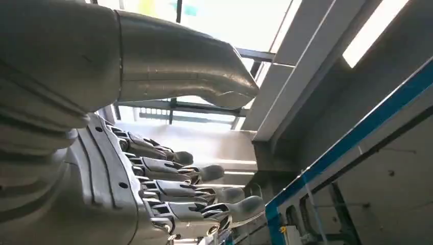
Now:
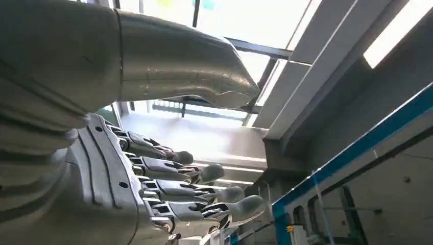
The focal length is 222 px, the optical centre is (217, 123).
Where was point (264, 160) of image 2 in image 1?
[254, 162]
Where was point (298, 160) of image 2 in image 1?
[288, 160]
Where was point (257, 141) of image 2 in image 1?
[246, 143]
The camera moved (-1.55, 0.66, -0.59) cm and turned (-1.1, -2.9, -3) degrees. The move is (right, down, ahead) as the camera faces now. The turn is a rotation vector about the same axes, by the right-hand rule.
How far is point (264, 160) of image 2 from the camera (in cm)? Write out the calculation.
Same point in image 1: (254, 162)
Lens distortion: small
With the camera's turn undone = (254, 162) rotated by (1.1, 2.9, 3) degrees = (264, 160)
Parallax in x = 264 - 264 = 0 px, too small to triangulate
Depth ≈ 577.7 cm
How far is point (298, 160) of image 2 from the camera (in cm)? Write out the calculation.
Same point in image 1: (288, 160)
Lens distortion: small
With the camera's turn undone = (288, 160) rotated by (1.1, 2.9, 3) degrees = (298, 160)
Parallax in x = 298 - 298 = 0 px, too small to triangulate
Depth ≈ 588.3 cm
